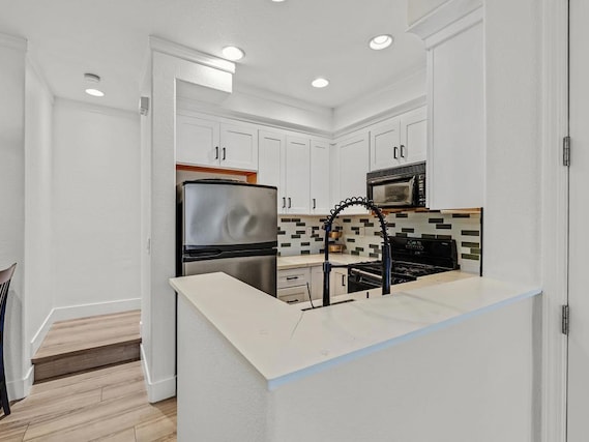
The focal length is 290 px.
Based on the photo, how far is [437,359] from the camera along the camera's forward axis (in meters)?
0.79

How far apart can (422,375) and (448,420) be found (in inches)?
7.6

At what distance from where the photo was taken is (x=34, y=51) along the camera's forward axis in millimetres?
2165

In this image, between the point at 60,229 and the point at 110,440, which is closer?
the point at 110,440

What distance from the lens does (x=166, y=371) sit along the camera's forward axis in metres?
2.16

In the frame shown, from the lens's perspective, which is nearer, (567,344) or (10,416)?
(567,344)

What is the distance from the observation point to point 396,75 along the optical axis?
2662 millimetres

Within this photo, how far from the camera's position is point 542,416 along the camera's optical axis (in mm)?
1044

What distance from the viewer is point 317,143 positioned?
3489 millimetres

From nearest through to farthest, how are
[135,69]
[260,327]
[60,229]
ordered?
[260,327], [135,69], [60,229]

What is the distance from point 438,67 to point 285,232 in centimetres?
240

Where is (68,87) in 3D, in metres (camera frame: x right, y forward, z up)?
(-2.19, 2.79, 1.29)

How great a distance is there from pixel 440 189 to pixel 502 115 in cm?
52

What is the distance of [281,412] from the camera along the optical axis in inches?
21.7

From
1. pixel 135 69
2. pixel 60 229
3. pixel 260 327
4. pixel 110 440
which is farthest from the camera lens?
pixel 60 229

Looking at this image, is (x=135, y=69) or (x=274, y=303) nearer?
(x=274, y=303)

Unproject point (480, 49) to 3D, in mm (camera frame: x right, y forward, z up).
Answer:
(898, 1432, 829)

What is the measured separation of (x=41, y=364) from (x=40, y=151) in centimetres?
183

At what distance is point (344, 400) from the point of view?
627 mm

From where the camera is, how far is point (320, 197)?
3505 millimetres

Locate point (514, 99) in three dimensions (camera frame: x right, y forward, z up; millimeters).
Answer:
(837, 1130, 460)

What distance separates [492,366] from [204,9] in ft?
7.42

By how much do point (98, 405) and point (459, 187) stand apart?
108 inches
